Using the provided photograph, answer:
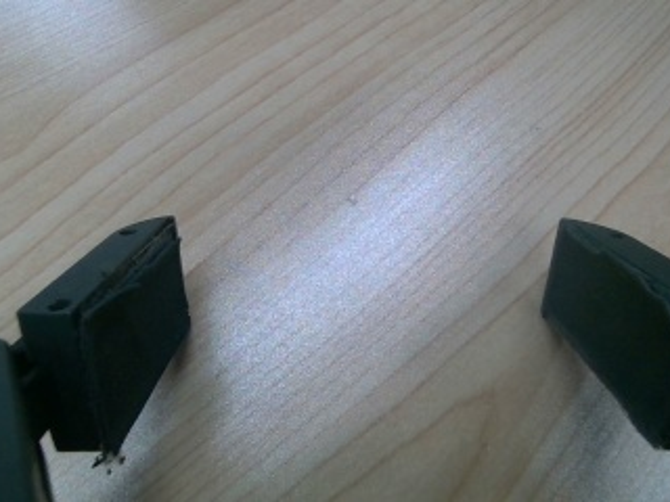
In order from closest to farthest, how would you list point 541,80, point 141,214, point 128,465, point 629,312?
point 629,312 → point 128,465 → point 141,214 → point 541,80

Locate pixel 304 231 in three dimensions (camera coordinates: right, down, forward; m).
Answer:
(-0.007, -0.005, 0.111)

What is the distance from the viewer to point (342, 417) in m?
0.094

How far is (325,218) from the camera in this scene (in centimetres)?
11.3

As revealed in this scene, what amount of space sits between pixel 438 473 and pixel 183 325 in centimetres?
6.0

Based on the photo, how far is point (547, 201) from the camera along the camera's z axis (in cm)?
11.6

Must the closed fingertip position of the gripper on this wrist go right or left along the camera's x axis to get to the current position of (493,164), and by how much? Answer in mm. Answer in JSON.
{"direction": "right", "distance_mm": 31}

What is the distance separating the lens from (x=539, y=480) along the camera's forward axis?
0.294ft

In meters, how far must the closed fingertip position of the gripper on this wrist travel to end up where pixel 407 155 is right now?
0.030

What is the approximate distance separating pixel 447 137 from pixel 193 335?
0.271 feet

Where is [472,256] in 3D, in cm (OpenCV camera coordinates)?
(3.3, 0.1, 10.9)

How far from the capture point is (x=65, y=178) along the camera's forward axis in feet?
0.380

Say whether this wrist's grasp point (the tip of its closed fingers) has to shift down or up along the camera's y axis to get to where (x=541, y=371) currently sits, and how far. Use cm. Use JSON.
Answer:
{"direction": "down", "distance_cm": 2.4}

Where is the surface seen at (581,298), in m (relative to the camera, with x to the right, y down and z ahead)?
(0.044, 0.008, 0.080)

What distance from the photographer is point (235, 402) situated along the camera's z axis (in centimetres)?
9.5

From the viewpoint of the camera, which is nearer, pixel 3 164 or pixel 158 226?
pixel 158 226

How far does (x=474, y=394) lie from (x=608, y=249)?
0.041 m

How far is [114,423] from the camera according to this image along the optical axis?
0.068 metres

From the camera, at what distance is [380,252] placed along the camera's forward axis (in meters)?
0.109

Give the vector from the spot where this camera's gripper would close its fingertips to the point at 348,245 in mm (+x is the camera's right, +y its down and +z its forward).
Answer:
(-7, -3, -2)

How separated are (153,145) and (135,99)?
1.8 centimetres

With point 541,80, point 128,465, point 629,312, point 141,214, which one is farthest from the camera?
point 541,80

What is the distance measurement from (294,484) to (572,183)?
0.099m

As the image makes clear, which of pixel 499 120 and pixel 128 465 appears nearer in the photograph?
pixel 128 465

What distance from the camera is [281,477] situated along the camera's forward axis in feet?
0.292

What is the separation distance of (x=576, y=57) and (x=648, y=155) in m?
0.038
